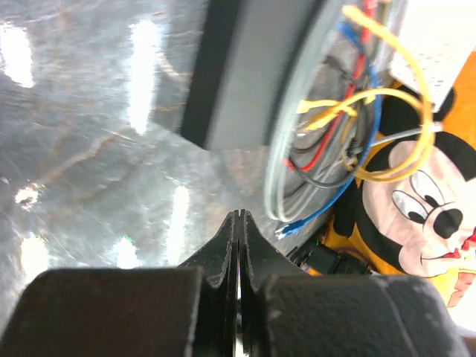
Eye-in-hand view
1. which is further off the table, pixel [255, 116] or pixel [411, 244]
pixel [411, 244]
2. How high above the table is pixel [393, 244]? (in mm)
155 mm
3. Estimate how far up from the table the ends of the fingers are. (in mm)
68 mm
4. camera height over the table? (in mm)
130 mm
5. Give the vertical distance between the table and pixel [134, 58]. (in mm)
0 mm
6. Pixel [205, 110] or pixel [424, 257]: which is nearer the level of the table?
pixel [205, 110]
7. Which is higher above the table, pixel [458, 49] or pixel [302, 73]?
pixel [458, 49]
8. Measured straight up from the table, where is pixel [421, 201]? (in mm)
163 mm
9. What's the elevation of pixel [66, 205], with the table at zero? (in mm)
0 mm
